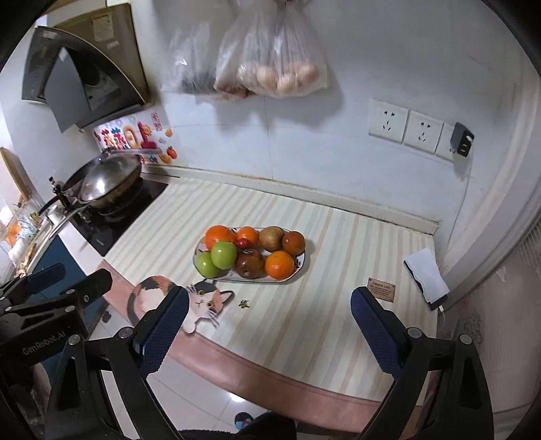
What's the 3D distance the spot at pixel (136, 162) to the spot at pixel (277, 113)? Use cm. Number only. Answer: 56.1
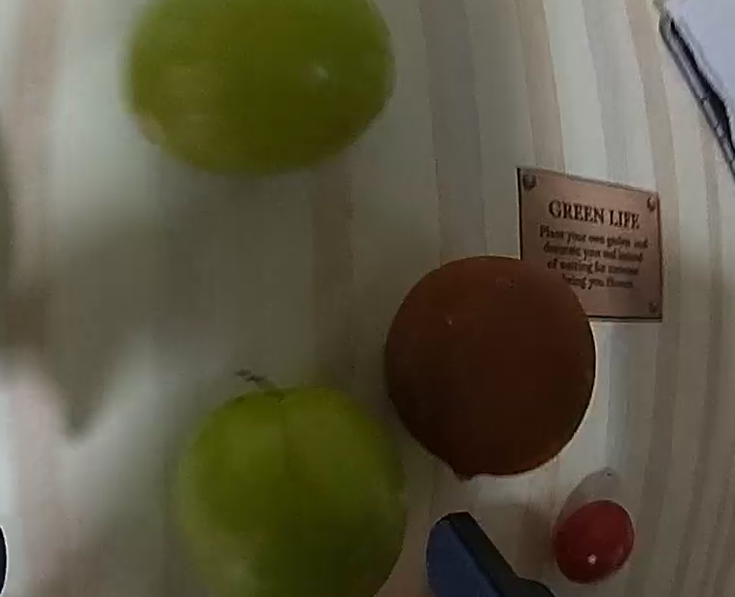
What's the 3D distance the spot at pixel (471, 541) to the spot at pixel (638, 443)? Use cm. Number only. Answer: 14.2
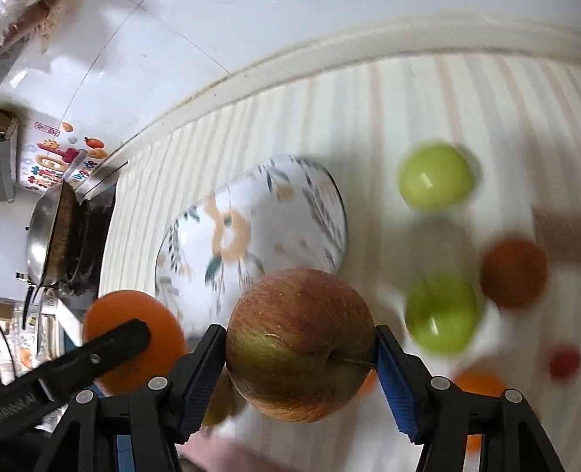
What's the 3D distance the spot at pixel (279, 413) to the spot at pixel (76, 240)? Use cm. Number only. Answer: 70.1
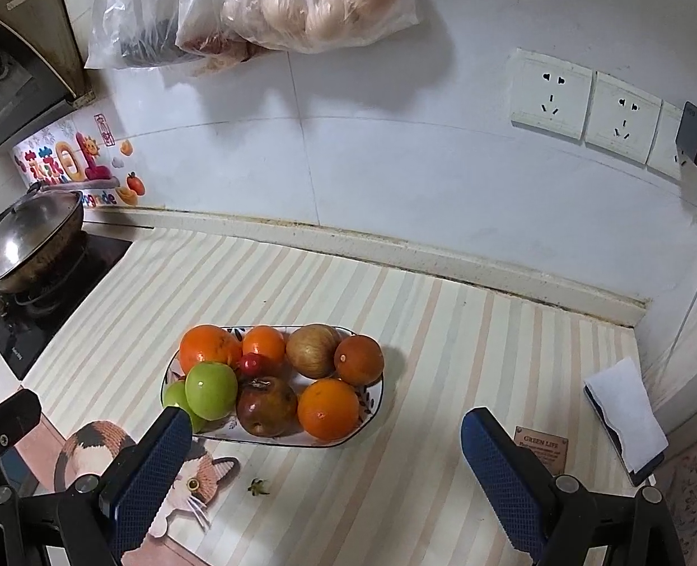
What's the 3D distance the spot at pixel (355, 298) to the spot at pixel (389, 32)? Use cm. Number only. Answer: 35.5
